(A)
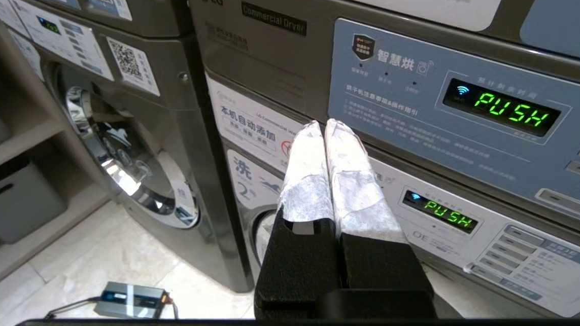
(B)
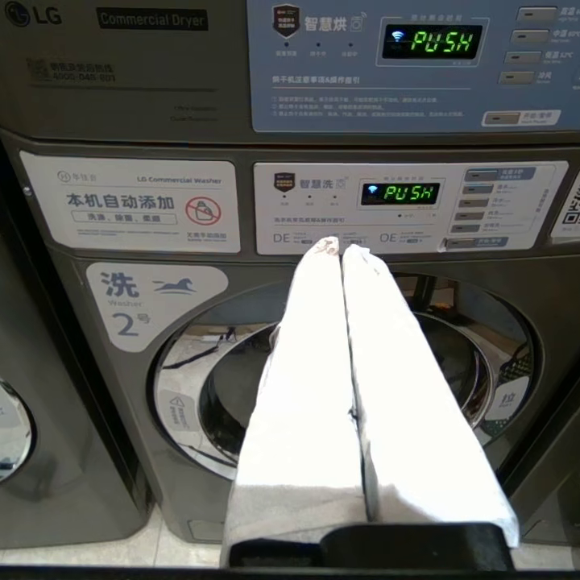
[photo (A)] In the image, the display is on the right.
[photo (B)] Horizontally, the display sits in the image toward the right.
